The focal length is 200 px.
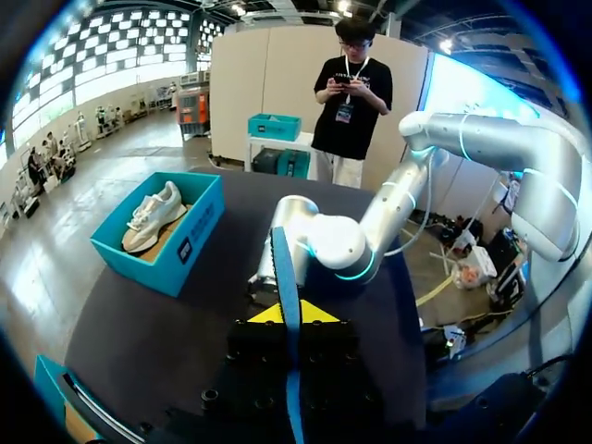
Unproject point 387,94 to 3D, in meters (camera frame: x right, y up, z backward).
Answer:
(0.552, 0.786, -0.877)

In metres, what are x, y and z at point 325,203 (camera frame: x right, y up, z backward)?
(0.121, 0.090, -0.771)

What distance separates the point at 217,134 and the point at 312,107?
1301 millimetres

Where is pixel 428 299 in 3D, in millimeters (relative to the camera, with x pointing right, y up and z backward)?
(1144, -620, -1300)

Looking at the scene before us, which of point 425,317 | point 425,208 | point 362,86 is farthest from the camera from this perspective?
point 425,208

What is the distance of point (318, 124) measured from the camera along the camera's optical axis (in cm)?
112.0

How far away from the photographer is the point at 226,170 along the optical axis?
901mm

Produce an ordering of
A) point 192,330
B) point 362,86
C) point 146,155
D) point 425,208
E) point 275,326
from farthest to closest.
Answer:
1. point 146,155
2. point 425,208
3. point 362,86
4. point 192,330
5. point 275,326

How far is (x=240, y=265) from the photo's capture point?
51.0 cm

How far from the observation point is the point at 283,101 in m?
1.77

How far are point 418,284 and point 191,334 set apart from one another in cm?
171.4

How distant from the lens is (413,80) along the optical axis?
3.730 feet

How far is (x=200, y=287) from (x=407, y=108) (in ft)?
6.59

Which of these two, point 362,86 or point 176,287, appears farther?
point 362,86

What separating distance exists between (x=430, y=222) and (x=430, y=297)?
113.5cm

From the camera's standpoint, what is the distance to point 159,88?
14.500 ft

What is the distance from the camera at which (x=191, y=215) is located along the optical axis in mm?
442

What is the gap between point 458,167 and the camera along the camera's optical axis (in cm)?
160.2

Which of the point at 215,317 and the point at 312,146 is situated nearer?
the point at 215,317

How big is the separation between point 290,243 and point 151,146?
4.44m

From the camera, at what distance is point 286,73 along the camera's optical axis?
155.4cm

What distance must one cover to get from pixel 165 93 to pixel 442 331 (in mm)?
8515

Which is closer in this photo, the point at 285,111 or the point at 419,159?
the point at 419,159
